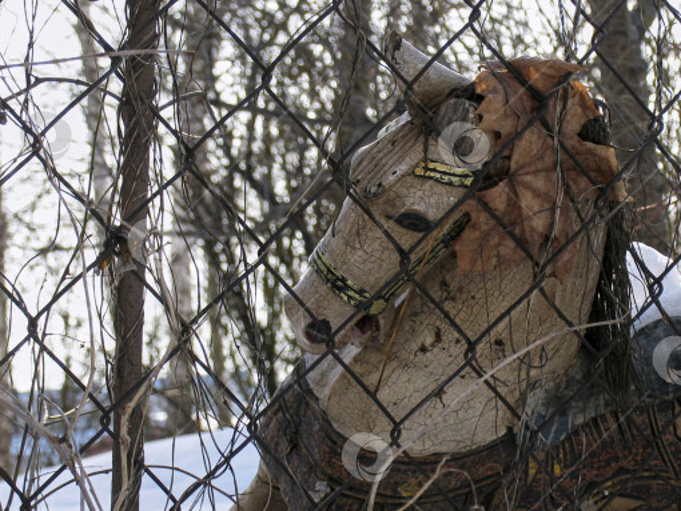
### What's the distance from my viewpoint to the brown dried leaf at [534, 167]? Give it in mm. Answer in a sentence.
I'd say 1003 mm.

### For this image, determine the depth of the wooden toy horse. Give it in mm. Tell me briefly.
Looks like 1094 mm.

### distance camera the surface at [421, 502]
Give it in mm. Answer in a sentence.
The surface at [421, 502] sits about 1110 mm away.

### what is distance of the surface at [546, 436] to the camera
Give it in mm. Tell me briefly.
Around 1094 mm.

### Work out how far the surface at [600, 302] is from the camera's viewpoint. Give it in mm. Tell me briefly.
1090 mm, roughly.

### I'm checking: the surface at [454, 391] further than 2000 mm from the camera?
No

